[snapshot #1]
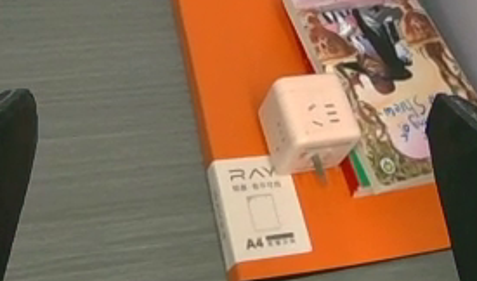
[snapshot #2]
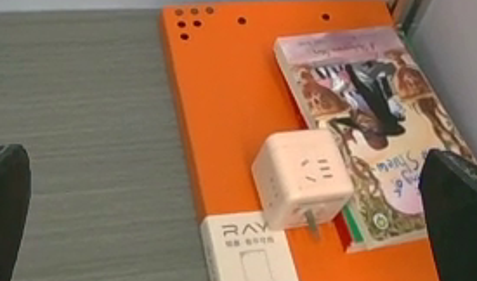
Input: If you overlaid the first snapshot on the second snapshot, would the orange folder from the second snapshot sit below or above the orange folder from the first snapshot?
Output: below
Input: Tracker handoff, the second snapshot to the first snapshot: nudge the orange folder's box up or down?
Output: up
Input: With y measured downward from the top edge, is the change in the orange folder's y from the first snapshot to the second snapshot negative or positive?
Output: positive
